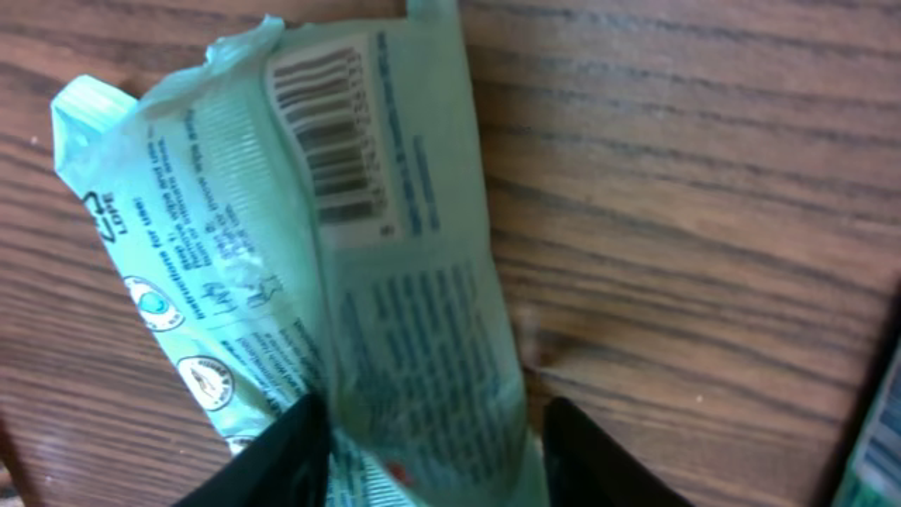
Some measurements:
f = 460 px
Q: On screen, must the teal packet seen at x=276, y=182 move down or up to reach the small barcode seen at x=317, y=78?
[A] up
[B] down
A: [A] up
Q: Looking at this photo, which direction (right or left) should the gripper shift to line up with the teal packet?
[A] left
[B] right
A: [A] left
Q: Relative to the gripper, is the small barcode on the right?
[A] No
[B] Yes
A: [A] No
